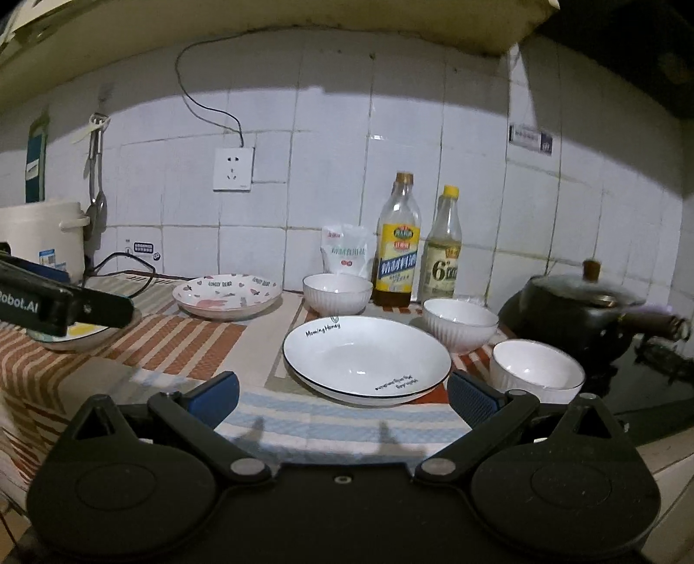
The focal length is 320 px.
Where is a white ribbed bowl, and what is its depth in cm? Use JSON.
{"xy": [463, 326], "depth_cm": 41.1}
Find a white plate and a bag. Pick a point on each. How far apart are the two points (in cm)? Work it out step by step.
White plate: at (355, 359), depth ≈ 42.0 cm
Bag: at (345, 251), depth ≈ 64.7 cm
Difference in the image plane ≈ 17.6 cm
Depth difference = 64.7 - 42.0 = 22.7 cm
Total distance = sqrt(difference in the image plane^2 + depth difference^2) = sqrt(17.6^2 + 22.7^2) = 28.7 cm
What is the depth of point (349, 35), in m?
0.516
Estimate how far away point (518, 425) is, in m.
0.069
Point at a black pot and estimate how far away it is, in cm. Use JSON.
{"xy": [591, 320], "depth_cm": 41.0}
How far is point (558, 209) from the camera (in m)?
0.618
